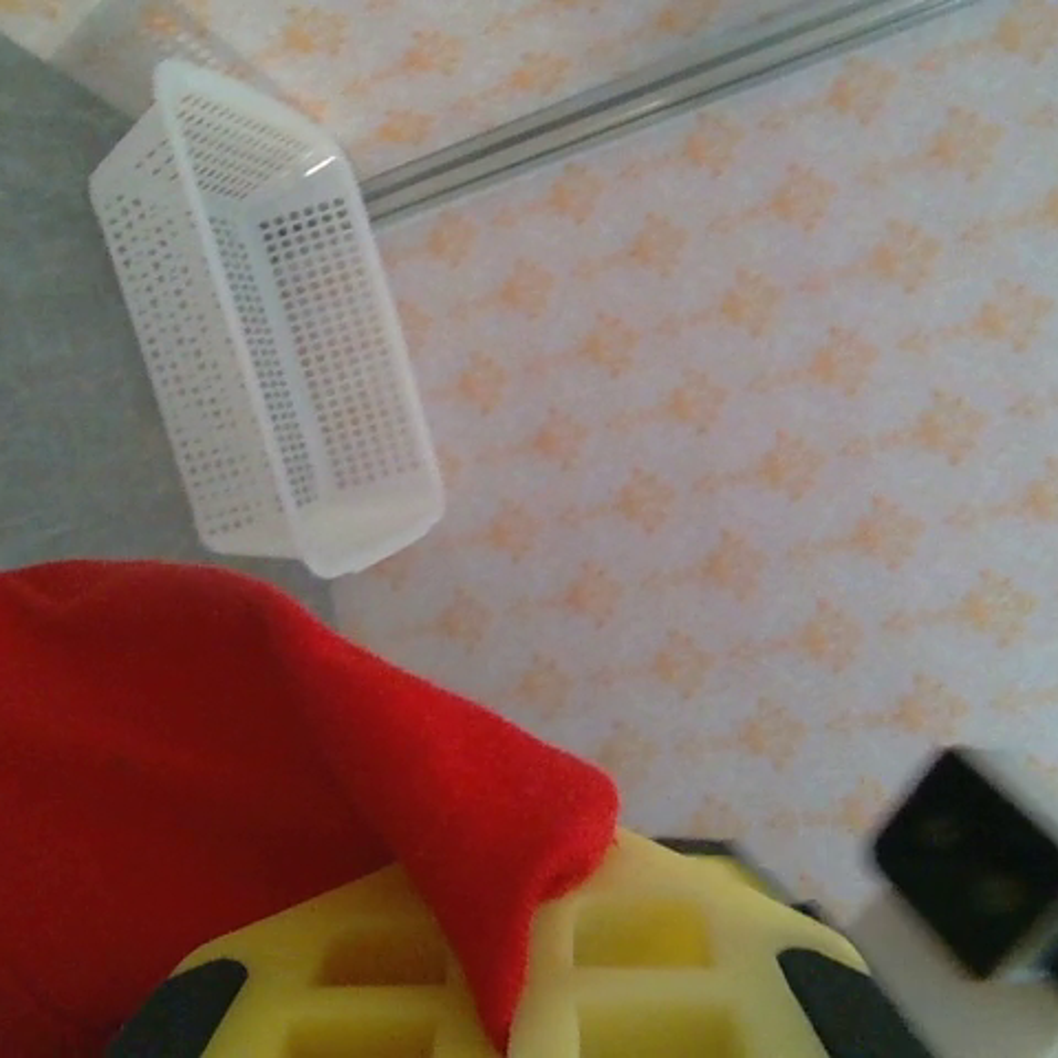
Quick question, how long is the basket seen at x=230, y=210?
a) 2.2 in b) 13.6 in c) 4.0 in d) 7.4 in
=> b)
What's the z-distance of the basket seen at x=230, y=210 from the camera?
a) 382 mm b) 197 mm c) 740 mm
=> c)
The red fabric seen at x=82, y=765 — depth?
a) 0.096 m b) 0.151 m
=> a)
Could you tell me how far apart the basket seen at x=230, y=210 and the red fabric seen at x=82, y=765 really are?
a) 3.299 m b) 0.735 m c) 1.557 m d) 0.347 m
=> b)
